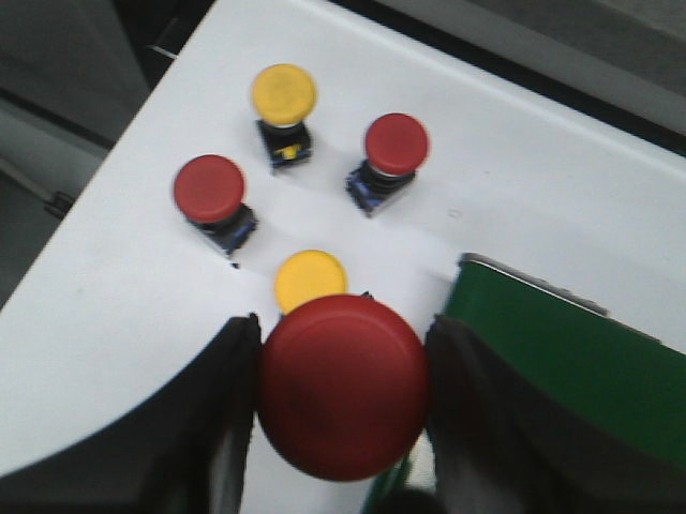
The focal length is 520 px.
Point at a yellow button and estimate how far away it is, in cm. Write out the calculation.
Location: (284, 90)
Edges: (252, 94), (315, 94)
Apparent size = 315 - 252 = 63 px
Actual size: about 3.6 cm
Depth = focal length * actual size / apparent size = 520 * 3.6 / 63 = 29.7 cm
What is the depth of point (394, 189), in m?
0.331
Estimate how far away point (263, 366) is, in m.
0.117
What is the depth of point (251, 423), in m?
0.119
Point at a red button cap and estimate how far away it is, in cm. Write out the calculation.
Location: (397, 141)
Edges: (366, 144), (428, 144)
Apparent size = 428 - 366 = 62 px
Actual size: about 3.5 cm
Depth = focal length * actual size / apparent size = 520 * 3.5 / 62 = 29.4 cm
